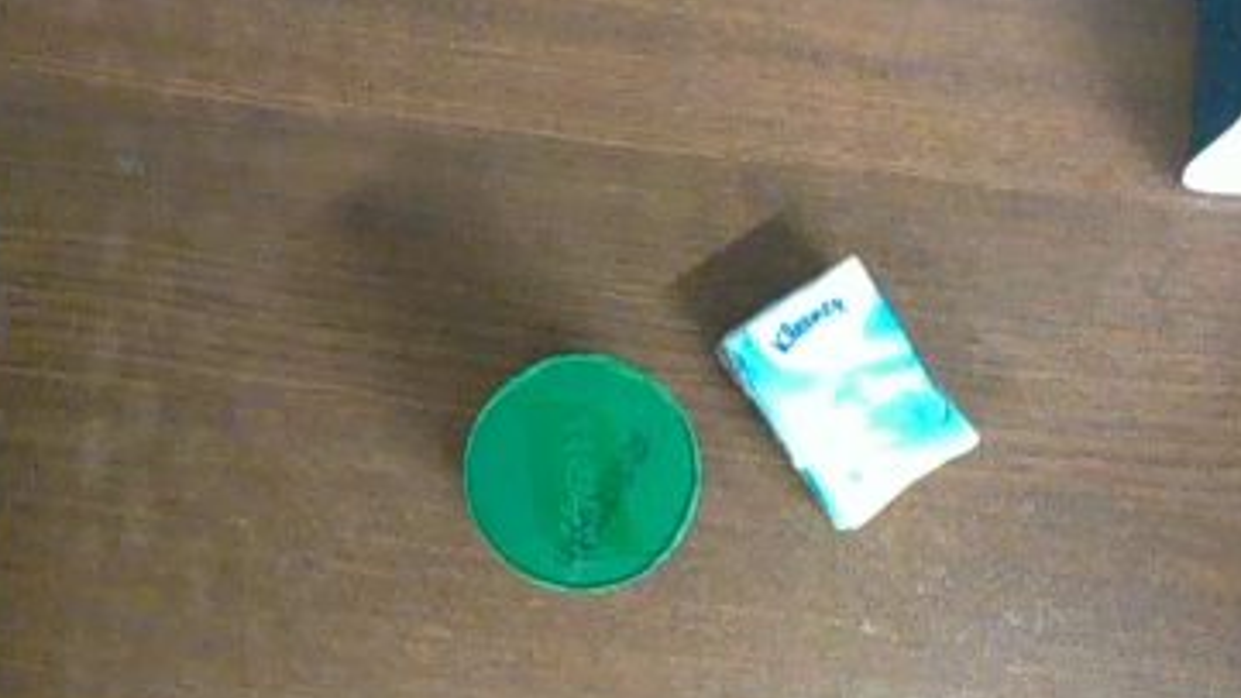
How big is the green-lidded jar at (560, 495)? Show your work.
Actual size ≈ 6.5 cm
Edge pixels: (501, 556), (666, 390)
Size in the image = √((666 - 501)² + (556 - 390)²) = 234 px
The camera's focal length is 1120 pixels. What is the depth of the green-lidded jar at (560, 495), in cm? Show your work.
Depth = focal length · actual size / size in the image = 1120 · 6.5 / 234 = 31.1 cm
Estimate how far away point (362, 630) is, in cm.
39.5
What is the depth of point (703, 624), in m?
0.391
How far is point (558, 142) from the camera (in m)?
0.397
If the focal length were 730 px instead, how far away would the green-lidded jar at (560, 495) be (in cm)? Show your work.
Depth = focal length · actual size / size in the image = 730 · 6.5 / 234 = 20.3 cm
